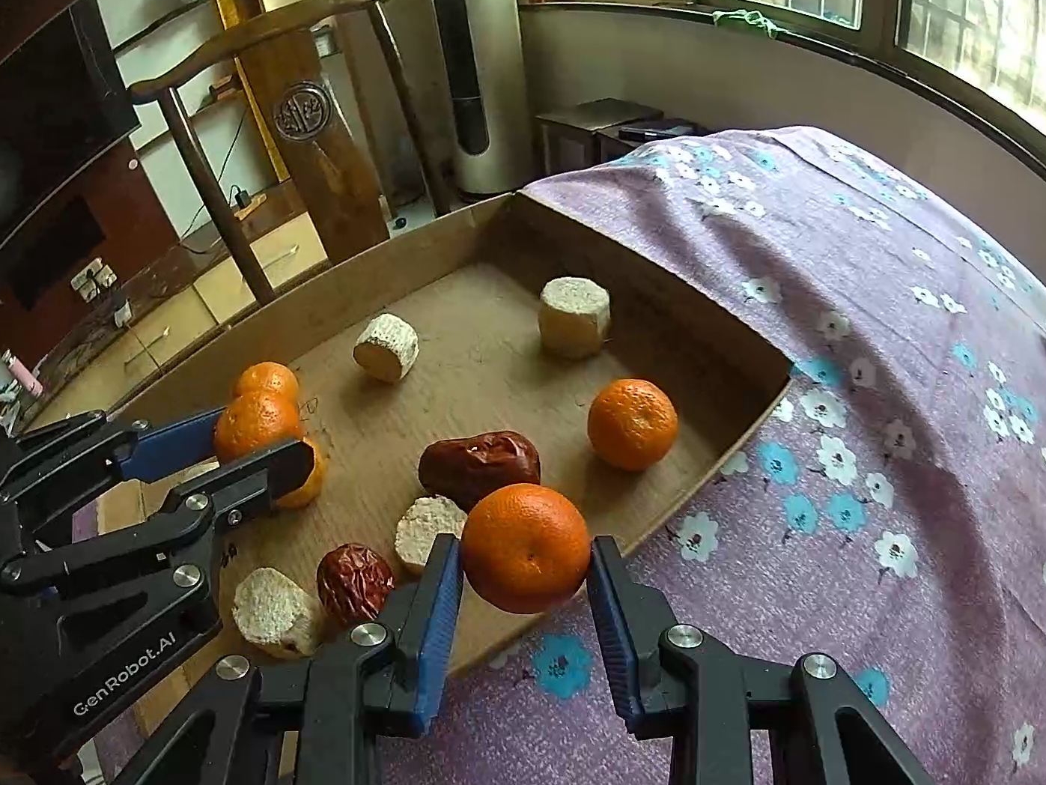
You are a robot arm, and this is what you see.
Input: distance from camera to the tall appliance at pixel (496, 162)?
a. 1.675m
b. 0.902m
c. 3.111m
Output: a
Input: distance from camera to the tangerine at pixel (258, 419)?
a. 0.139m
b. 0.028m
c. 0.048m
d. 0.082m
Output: a
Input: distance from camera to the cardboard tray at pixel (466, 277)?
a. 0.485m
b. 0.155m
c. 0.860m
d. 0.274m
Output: d
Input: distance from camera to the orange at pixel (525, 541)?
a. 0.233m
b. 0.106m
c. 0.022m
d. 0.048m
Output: b
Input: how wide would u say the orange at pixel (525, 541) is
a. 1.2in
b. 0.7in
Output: a
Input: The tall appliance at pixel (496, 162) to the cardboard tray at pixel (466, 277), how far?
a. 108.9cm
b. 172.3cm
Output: b
